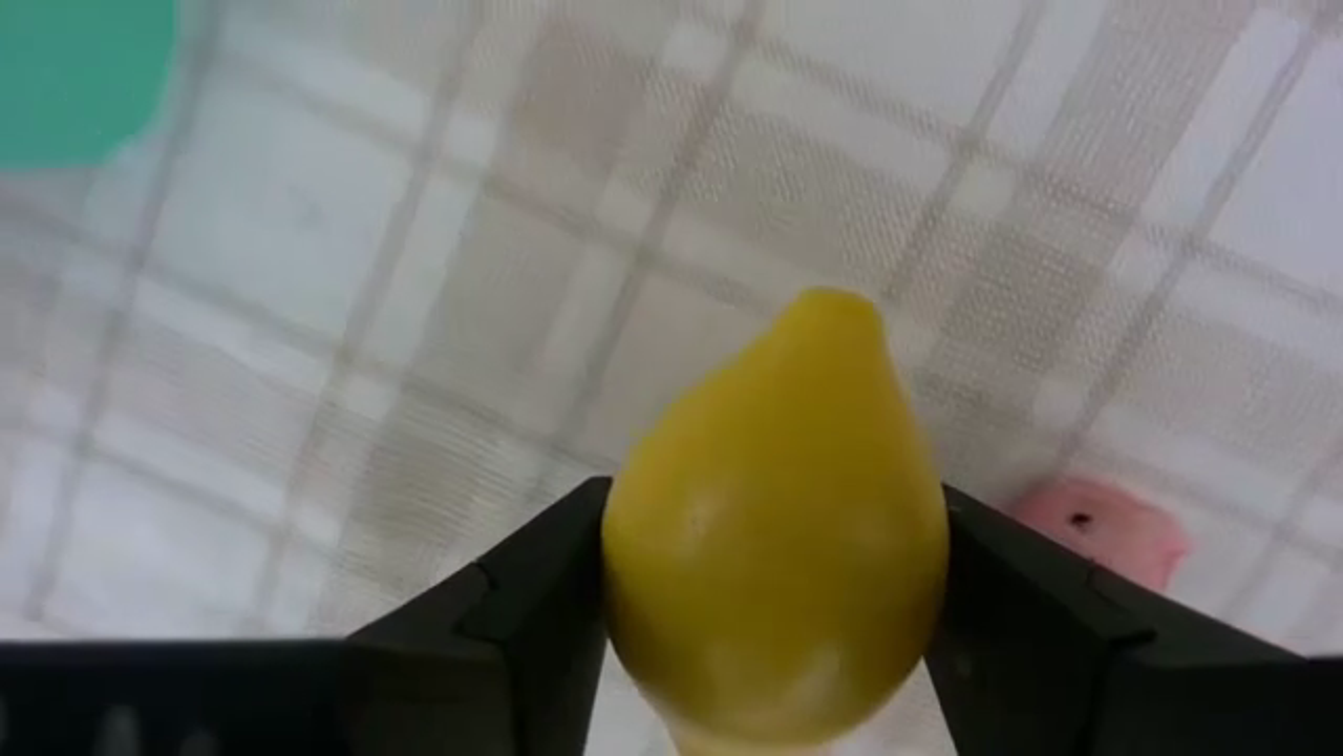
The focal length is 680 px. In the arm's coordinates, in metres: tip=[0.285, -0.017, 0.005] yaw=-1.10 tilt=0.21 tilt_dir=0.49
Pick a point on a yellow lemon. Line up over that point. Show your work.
Yellow lemon: pixel (777, 521)
Spot straight below the gripper: (740, 503)
Offset right in the picture ≈ 0.001 m
Offset up in the picture ≈ 0.008 m, after correcting for the viewing angle (in raw pixels, the point is below the landing spot)
Picture right, in the arm's axes = (cos(yaw), sin(yaw)) = (cos(-1.10), sin(-1.10)) = (0.454, -0.891)
Picture up, in the arm's axes = (-sin(yaw), cos(yaw)) = (0.891, 0.454)
Move = offset right × picture right + offset up × picture up = 0.001 × (0.454, -0.891) + 0.008 × (0.891, 0.454) = (0.008, 0.003) m
Goal = tip + move = (0.285, -0.017) + (0.008, 0.003) = (0.293, -0.014) m
Distance to move = √(0.008² + 0.003²) = 0.009 m
Lined up to begin with (within 0.02 m)? 0.009 < 0.02, so yes
